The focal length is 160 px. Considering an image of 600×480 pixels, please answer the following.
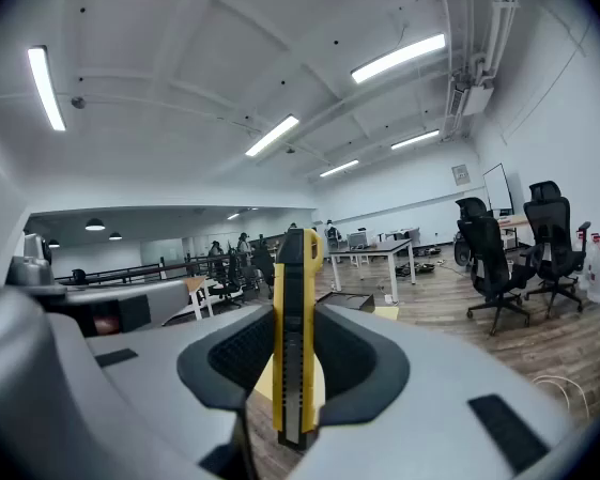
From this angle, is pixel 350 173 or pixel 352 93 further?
pixel 350 173

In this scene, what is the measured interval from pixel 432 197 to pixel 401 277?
9.913ft

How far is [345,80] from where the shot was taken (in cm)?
196.1

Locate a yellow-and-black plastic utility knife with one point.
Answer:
(295, 340)

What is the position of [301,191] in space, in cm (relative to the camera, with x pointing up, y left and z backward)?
(170.5, -4.4, -556.6)

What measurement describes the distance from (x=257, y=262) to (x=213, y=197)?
169.9cm

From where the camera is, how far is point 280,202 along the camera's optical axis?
4.745m

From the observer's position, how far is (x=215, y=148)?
3082 mm

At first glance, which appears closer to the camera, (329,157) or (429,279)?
(429,279)

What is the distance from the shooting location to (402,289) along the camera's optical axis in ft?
7.418

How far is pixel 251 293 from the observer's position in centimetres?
312.3

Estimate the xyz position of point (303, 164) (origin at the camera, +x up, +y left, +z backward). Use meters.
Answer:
(2.376, -0.112, -4.743)

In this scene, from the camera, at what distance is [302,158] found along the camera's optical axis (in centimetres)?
440.2

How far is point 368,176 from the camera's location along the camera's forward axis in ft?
16.108

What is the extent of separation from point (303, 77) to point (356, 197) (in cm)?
404.0

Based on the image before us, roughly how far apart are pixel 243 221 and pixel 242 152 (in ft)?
11.935

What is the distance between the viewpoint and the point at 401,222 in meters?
4.604

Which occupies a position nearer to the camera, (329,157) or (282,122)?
(282,122)
